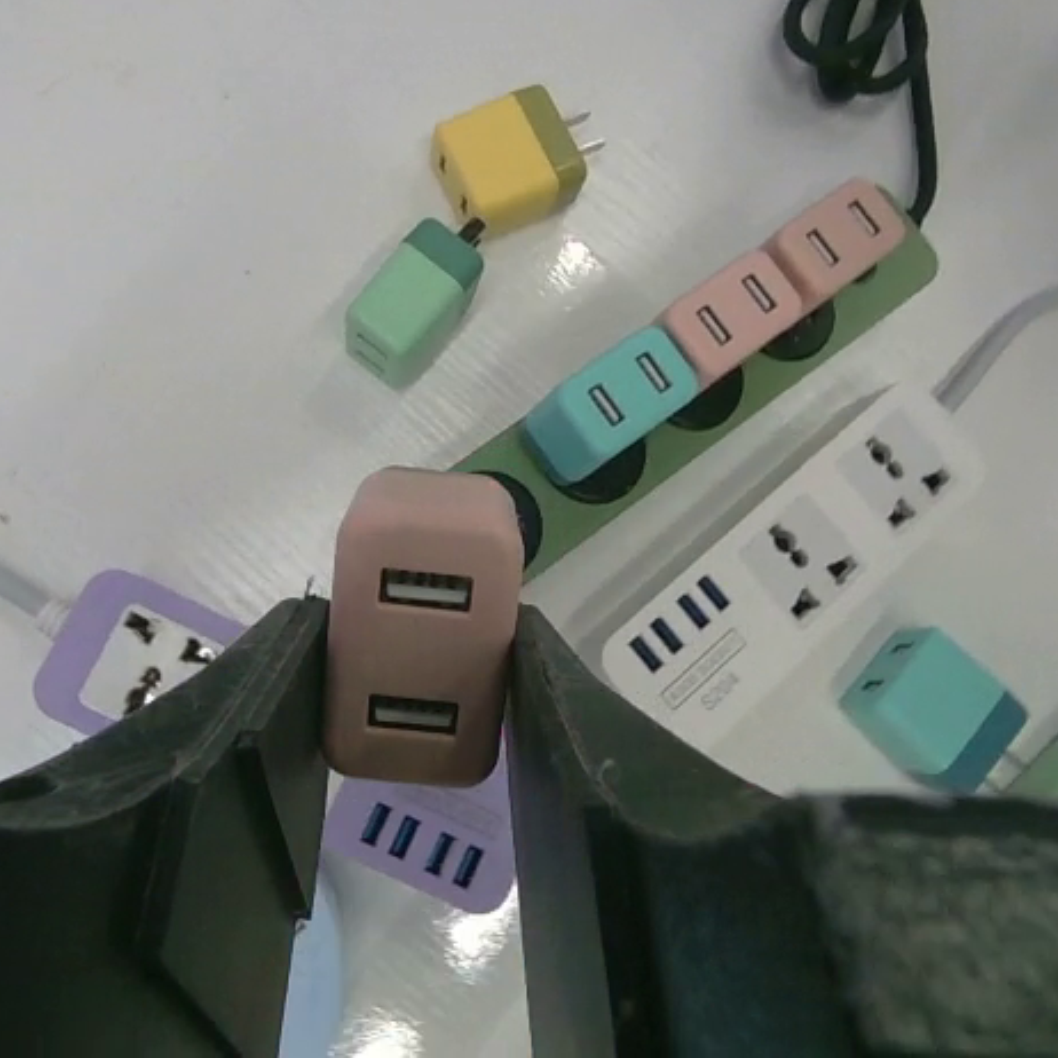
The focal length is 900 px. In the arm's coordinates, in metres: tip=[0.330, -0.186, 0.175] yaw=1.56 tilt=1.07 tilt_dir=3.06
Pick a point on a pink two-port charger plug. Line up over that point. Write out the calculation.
Pink two-port charger plug: pixel (422, 559)
Going straight down, the gripper lands at: (417, 614)
Offset right in the picture ~ -0.002 m
Offset up in the picture ~ 0.005 m
Picture right, in the arm's axes = (cos(yaw), sin(yaw)) = (cos(1.56), sin(1.56)) = (0.011, 1.000)
Picture up, in the arm's axes = (-sin(yaw), cos(yaw)) = (-1.000, 0.011)
Move = offset right * picture right + offset up * picture up = -0.002 * (0.011, 1.000) + 0.005 * (-1.000, 0.011) = (-0.005, -0.002) m
Goal = tip + move = (0.330, -0.186) + (-0.005, -0.002) = (0.325, -0.188) m
Length of the move = sqrt((-0.005)**2 + (-0.002)**2) = 0.005 m
Already lined up (within 0.02 m)? 0.005 < 0.02, so yes
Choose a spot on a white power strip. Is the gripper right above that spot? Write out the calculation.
White power strip: pixel (802, 550)
Going straight down, the gripper lands at: (417, 614)
Offset right in the picture ~ 0.144 m
Offset up in the picture ~ 0.033 m
Picture right, in the arm's axes = (cos(yaw), sin(yaw)) = (cos(1.56), sin(1.56)) = (0.011, 1.000)
Picture up, in the arm's axes = (-sin(yaw), cos(yaw)) = (-1.000, 0.011)
Move = offset right * picture right + offset up * picture up = 0.144 * (0.011, 1.000) + 0.033 * (-1.000, 0.011) = (-0.031, 0.144) m
Goal = tip + move = (0.330, -0.186) + (-0.031, 0.144) = (0.299, -0.042) m
Length of the move = sqrt((-0.031)**2 + 0.144**2) = 0.147 m
Lined up (within 0.02 m)? 0.147 >= 0.02, so no
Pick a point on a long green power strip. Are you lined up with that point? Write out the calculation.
Long green power strip: pixel (614, 482)
Going straight down, the gripper lands at: (417, 614)
Offset right in the picture ~ 0.078 m
Offset up in the picture ~ 0.054 m
Picture right, in the arm's axes = (cos(yaw), sin(yaw)) = (cos(1.56), sin(1.56)) = (0.011, 1.000)
Picture up, in the arm's axes = (-sin(yaw), cos(yaw)) = (-1.000, 0.011)
Move = offset right * picture right + offset up * picture up = 0.078 * (0.011, 1.000) + 0.054 * (-1.000, 0.011) = (-0.053, 0.079) m
Goal = tip + move = (0.330, -0.186) + (-0.053, 0.079) = (0.277, -0.107) m
Length of the move = sqrt((-0.053)**2 + 0.079**2) = 0.095 m
Lined up (within 0.02 m)? 0.095 >= 0.02, so no
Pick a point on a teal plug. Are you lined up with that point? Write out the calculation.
Teal plug: pixel (610, 404)
Going straight down, the gripper lands at: (417, 614)
Offset right in the picture ~ 0.062 m
Offset up in the picture ~ 0.066 m
Picture right, in the arm's axes = (cos(yaw), sin(yaw)) = (cos(1.56), sin(1.56)) = (0.011, 1.000)
Picture up, in the arm's axes = (-sin(yaw), cos(yaw)) = (-1.000, 0.011)
Move = offset right * picture right + offset up * picture up = 0.062 * (0.011, 1.000) + 0.066 * (-1.000, 0.011) = (-0.065, 0.063) m
Goal = tip + move = (0.330, -0.186) + (-0.065, 0.063) = (0.265, -0.123) m
Length of the move = sqrt((-0.065)**2 + 0.063**2) = 0.091 m
Lined up (within 0.02 m)? 0.091 >= 0.02, so no
